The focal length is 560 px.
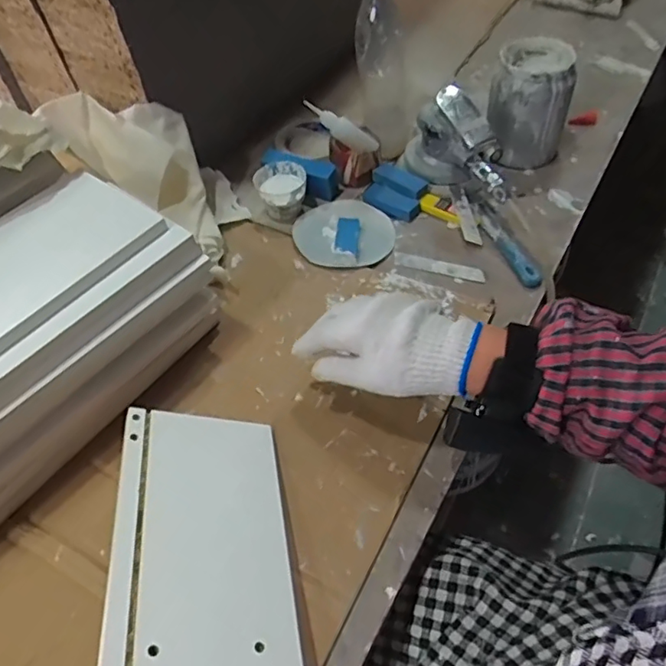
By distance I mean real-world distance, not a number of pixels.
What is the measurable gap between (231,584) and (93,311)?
0.27m

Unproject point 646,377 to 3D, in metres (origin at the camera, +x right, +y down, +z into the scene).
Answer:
(0.206, 0.029, 0.365)

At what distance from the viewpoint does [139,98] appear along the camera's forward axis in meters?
0.61

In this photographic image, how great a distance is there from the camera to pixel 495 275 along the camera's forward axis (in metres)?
0.60

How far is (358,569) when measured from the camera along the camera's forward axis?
16.63 inches

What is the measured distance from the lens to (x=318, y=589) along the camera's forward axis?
415 millimetres

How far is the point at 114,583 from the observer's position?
34.1cm

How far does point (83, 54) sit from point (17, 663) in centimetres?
58.4

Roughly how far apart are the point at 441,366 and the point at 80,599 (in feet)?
1.05

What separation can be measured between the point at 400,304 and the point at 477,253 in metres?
0.23

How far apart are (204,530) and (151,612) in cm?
6.6

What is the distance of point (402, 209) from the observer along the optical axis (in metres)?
0.67

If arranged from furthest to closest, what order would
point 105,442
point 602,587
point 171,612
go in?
point 105,442 > point 602,587 > point 171,612

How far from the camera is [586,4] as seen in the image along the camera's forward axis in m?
1.00

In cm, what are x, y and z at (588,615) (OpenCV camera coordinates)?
(19.0, 21.0, 41.3)

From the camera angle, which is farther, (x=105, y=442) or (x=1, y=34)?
(x=1, y=34)

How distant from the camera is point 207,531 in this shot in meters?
0.39

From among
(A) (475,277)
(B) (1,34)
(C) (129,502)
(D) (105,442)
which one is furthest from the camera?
(B) (1,34)

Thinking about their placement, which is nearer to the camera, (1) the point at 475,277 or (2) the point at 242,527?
(2) the point at 242,527

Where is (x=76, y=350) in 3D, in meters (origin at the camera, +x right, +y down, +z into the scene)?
(-0.228, 0.016, 0.493)

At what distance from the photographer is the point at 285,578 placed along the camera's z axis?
1.270 ft

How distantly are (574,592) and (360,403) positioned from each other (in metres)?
0.23

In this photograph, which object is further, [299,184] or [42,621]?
[299,184]
